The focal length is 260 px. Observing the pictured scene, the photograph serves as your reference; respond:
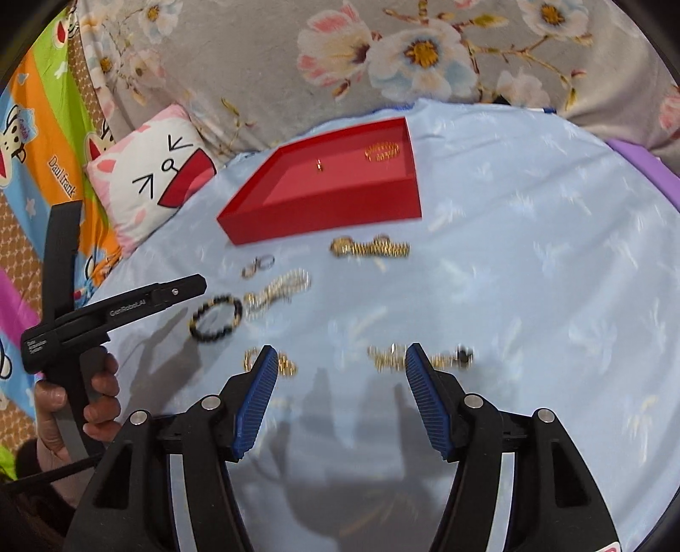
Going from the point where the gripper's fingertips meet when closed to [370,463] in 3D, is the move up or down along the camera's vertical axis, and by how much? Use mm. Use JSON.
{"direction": "down", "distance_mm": 64}

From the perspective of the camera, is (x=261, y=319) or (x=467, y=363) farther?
(x=261, y=319)

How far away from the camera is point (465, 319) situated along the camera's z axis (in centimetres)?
16.6

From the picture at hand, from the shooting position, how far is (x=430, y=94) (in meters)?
0.430

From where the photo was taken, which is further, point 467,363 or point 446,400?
point 467,363

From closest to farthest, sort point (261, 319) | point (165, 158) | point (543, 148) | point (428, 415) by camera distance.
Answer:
point (428, 415) < point (261, 319) < point (543, 148) < point (165, 158)

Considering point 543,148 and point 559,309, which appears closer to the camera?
point 559,309

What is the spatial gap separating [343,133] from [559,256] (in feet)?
1.278

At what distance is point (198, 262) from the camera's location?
0.343 meters

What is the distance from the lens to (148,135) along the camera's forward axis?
0.482 metres

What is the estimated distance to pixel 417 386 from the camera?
0.099 meters

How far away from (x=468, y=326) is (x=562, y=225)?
16.2cm

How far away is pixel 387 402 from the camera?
147mm

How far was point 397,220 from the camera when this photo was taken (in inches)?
10.25

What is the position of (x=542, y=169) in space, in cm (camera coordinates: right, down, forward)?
(27.7, -16.0, 25.7)

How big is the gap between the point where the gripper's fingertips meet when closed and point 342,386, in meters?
0.045

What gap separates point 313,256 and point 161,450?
227 mm

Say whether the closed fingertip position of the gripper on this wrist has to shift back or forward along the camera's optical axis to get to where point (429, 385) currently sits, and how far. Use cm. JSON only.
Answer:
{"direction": "back", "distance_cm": 4.3}

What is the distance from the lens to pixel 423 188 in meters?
0.292

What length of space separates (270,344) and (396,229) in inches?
6.32

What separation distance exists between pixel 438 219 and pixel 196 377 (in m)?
0.277

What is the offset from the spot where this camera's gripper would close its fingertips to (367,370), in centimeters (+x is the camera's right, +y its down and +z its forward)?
(1.6, 1.9, 3.6)

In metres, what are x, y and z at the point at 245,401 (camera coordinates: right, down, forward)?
(-0.032, 0.039, 0.077)

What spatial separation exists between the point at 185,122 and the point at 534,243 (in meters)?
0.854

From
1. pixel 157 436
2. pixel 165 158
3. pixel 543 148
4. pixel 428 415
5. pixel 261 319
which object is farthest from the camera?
pixel 165 158

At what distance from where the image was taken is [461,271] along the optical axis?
19.5 cm

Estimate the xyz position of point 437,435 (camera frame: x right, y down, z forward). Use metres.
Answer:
(0.031, 0.049, 0.071)
